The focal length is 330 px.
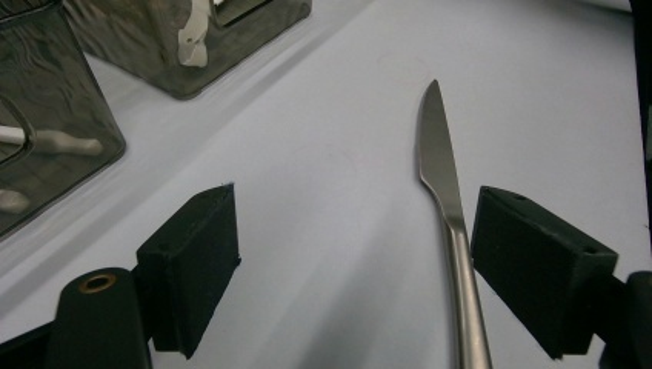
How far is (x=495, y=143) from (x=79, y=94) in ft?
0.74

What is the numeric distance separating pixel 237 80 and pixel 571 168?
219 millimetres

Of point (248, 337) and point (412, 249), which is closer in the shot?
point (248, 337)

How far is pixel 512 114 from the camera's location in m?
0.23

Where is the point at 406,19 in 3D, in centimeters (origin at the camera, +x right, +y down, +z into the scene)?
(7.2, -14.8, 29.6)

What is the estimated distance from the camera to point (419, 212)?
172 millimetres

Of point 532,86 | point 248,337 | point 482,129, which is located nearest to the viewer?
point 248,337

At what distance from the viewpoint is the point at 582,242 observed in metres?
0.07

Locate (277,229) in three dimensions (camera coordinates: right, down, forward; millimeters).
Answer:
(-23, 22, 159)

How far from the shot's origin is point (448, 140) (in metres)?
0.20

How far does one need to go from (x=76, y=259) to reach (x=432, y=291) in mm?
155

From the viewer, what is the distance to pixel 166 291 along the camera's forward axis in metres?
0.07

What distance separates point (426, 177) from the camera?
182 millimetres

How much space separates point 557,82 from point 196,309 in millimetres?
301

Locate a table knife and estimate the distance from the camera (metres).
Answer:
(442, 168), 0.187 metres

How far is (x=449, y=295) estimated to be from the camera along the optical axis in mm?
147

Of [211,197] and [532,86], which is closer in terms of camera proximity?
[211,197]

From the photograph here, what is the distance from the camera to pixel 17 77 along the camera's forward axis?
119mm
